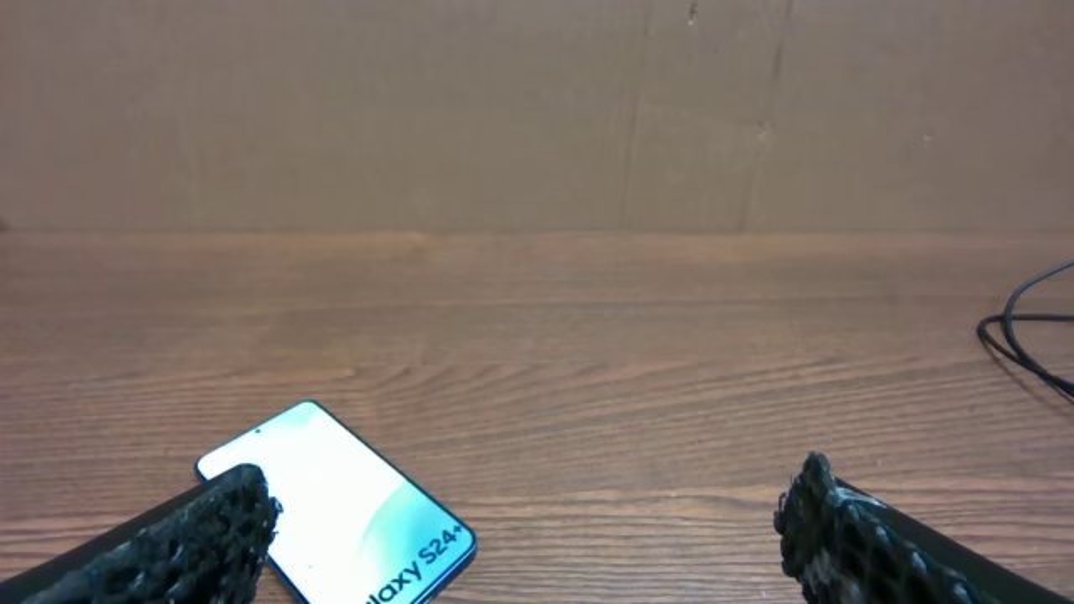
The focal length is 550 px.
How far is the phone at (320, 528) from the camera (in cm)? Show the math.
Physical size ≈ 7.5 cm
Endpoints: (282, 575), (380, 455)
Apparent size = √((380 − 282)² + (575 − 455)²) = 155 px
Depth = focal length × physical size ÷ apparent size = 550 × 7.5 ÷ 155 = 26.6 cm
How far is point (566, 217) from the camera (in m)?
0.63
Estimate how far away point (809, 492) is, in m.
0.09
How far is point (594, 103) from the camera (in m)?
0.57
